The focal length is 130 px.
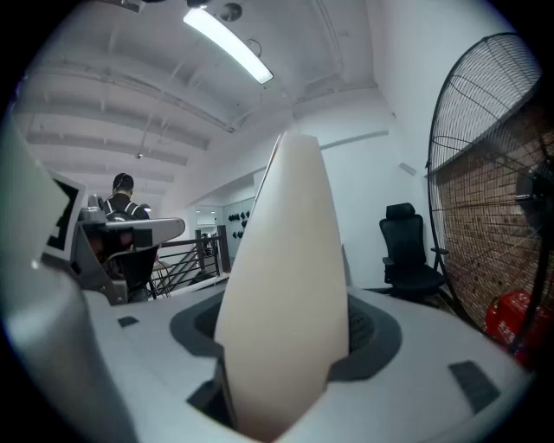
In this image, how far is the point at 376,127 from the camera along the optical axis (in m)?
1.33

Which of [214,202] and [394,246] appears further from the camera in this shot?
[214,202]

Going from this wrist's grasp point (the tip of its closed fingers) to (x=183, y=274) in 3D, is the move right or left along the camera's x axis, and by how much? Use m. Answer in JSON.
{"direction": "left", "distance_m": 2.931}

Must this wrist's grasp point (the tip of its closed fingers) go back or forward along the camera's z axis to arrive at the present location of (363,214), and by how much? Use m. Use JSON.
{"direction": "forward", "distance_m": 1.428}

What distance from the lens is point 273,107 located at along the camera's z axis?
2.13m

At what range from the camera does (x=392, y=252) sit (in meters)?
1.12

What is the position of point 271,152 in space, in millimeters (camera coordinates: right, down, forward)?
(-151, -1235, 2194)

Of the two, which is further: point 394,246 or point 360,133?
point 360,133

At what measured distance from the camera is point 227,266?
3102 mm

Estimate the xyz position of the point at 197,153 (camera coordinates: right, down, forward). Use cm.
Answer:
(-272.4, -225.7, 366.1)

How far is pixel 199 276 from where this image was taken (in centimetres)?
334.6

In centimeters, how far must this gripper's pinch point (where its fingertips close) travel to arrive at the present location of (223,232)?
330.3

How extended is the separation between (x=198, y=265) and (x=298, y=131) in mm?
4657

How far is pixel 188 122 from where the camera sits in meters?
2.30

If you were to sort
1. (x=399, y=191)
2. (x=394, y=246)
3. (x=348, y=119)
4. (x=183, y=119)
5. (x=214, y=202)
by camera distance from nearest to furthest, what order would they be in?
(x=394, y=246)
(x=399, y=191)
(x=348, y=119)
(x=183, y=119)
(x=214, y=202)

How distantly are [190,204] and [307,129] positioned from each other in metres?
4.20

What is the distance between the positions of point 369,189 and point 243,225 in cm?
490.6

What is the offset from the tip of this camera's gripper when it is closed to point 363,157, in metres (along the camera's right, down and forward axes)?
(1.153, -0.931, 1.397)

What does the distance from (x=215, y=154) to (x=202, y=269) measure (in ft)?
11.69

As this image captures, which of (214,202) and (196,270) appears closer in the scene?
(196,270)

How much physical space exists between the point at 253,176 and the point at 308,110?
5.291 ft

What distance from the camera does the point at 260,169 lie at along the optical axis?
2.33 metres

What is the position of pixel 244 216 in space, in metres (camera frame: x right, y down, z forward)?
(-1.506, -0.197, 5.487)

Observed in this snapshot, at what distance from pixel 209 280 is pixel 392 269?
3391 millimetres

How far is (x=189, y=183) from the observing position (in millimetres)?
3936

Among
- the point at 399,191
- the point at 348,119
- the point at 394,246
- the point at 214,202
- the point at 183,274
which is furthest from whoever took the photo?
the point at 214,202

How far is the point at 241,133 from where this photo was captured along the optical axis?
8.476ft
